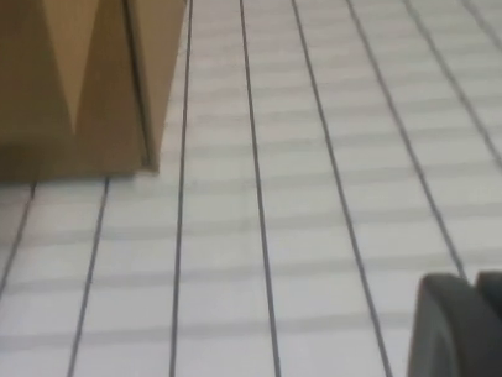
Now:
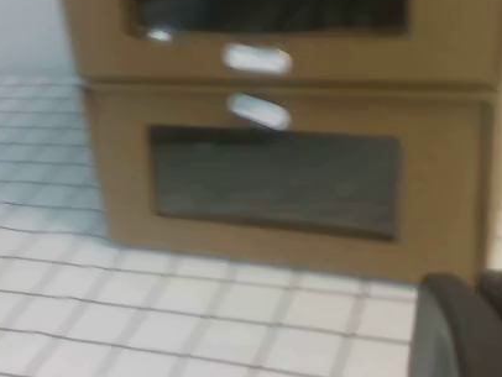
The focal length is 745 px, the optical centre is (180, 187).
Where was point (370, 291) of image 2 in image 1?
[35, 192]
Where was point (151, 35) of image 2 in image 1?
out of view
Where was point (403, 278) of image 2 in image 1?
[68, 175]
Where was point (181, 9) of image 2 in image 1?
out of view
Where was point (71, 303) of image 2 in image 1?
out of view
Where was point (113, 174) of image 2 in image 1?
out of view
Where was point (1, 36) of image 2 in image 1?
out of view
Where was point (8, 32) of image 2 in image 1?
out of view
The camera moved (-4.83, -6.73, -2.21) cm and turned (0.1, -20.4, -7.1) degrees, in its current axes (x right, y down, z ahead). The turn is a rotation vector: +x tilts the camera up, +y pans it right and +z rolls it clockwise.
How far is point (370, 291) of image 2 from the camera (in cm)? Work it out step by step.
Match in image 1: (35, 192)
Lens distortion: small
Without the rotation = (35, 192) rotated by (-0.1, 20.4, 7.1) degrees = (303, 192)
Disparity in y = 192 − 291 = -99 px
Pixels from centre = 192 − 187 = 5 px
Depth = (focal length × move down − pixels from centre × move ahead) / disparity = (745 × (-6.73) − 5 × (-2.21)) / (-99) = (-5013.85 − (-11.05)) / (-99) = -5002.8 / (-99) = 50.5 cm
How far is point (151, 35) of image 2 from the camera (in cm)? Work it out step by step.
Match in image 1: out of view, so can't triangulate
Estimated depth ≈ 48.2 cm
